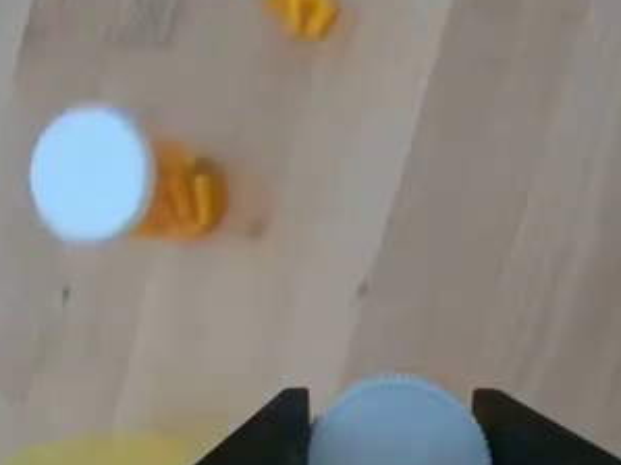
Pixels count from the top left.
| lens-to-small bottle seen at <117, 183> distance (mm) | 216 |
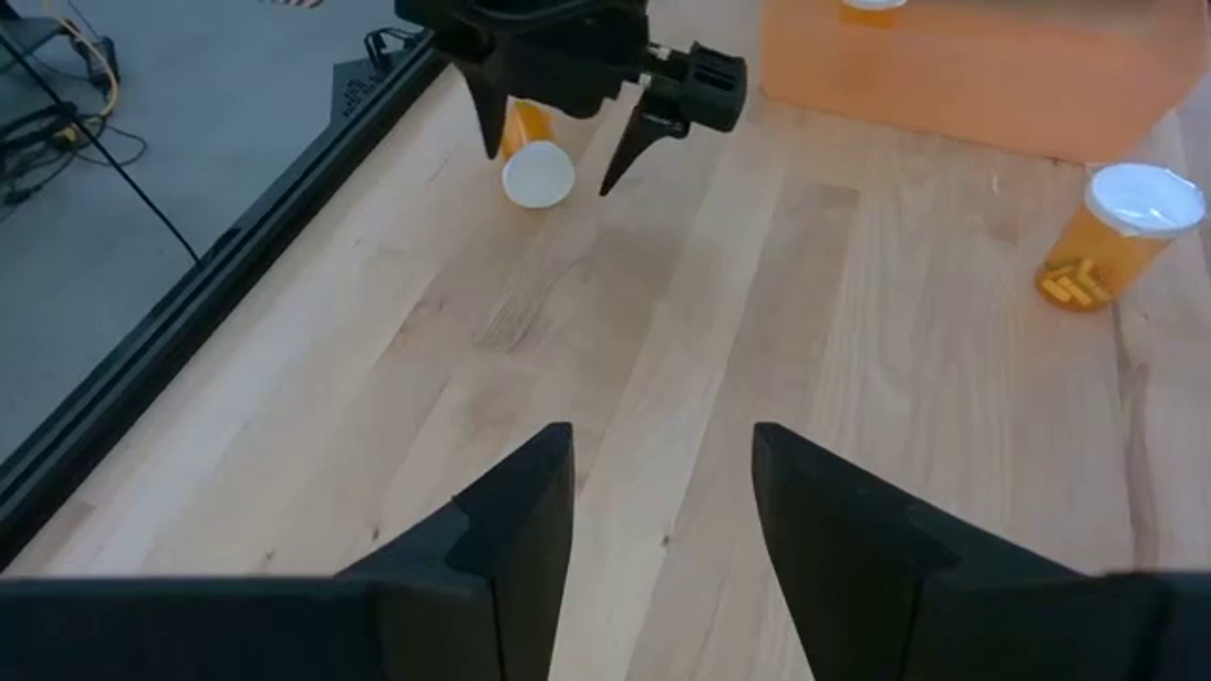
| lens-to-white cap seen at <540, 171> distance (mm) | 397 |
